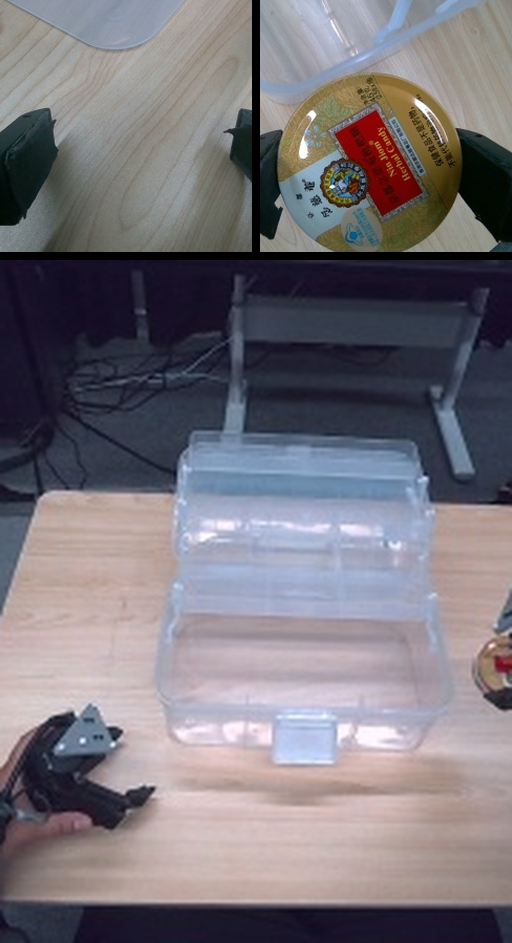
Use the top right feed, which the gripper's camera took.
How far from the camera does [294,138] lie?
76 mm

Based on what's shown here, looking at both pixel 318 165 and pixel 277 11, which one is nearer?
pixel 318 165

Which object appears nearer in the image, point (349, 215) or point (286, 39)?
point (349, 215)

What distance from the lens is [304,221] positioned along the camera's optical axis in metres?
0.08

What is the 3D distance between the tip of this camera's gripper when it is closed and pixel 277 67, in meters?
0.15

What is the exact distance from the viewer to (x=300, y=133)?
0.250 ft

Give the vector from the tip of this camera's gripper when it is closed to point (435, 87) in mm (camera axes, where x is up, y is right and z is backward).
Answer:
(51, 66, -163)

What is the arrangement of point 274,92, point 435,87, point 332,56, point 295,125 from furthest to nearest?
1. point 435,87
2. point 332,56
3. point 274,92
4. point 295,125

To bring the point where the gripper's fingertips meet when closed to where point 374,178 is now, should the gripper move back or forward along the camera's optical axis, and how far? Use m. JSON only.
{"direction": "back", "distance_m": 0.031}

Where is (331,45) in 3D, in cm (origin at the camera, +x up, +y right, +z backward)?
(8.3, -5.6, -23.0)

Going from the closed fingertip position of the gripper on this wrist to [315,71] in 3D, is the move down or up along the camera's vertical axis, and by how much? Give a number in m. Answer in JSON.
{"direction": "up", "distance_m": 0.062}

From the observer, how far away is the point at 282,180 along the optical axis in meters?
0.08

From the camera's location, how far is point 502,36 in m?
0.31

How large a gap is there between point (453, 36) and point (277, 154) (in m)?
0.27

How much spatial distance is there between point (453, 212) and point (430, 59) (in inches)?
7.05

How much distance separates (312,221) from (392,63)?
0.21 metres

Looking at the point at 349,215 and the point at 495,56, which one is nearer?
the point at 349,215

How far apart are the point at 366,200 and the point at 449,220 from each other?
0.23 m

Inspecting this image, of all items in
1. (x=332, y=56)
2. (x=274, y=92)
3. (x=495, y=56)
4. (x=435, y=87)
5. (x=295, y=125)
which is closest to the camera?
(x=295, y=125)

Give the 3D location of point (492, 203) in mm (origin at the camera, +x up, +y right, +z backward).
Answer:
(-24, 33, -77)

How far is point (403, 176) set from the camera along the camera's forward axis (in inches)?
3.29

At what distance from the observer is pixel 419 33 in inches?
10.61

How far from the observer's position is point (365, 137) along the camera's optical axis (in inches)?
3.15

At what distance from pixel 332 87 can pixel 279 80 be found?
159mm

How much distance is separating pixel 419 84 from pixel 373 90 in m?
0.19

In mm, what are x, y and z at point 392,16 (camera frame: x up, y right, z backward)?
(122, 7, -257)

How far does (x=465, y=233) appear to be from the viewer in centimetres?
28.5
